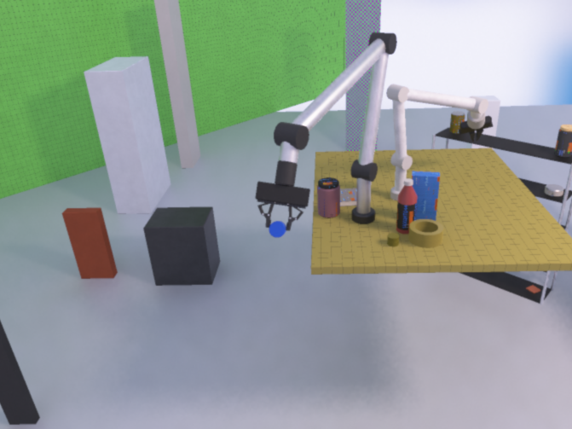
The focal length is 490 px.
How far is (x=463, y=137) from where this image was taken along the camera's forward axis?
2.60 metres

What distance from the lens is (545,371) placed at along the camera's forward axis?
216.0cm

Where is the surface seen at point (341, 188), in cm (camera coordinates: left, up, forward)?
(-22.9, 10.9, 201.4)

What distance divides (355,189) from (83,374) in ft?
5.02

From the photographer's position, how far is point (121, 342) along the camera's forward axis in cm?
253.0

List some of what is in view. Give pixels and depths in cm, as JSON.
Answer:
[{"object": "cylinder", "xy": [277, 228], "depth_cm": 127.5}, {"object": "box", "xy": [426, 194], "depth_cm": 166.1}, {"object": "bottle", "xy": [406, 207], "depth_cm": 160.5}]

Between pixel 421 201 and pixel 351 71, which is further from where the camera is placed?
pixel 421 201

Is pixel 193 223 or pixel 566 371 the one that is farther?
pixel 193 223

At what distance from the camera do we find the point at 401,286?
2.79m

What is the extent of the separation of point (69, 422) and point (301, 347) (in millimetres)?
1045

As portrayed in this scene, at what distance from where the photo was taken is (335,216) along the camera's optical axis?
1.78m

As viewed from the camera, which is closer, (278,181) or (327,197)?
(278,181)

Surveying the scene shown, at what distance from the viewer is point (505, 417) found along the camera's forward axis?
77.20 inches

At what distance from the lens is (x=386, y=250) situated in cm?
156.7

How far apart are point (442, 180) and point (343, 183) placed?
0.41 meters

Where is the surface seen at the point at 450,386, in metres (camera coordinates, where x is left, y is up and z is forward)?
(-0.723, -0.756, 2.123)

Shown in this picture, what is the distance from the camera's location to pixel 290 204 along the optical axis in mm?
1291

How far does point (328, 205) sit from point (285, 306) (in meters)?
1.10
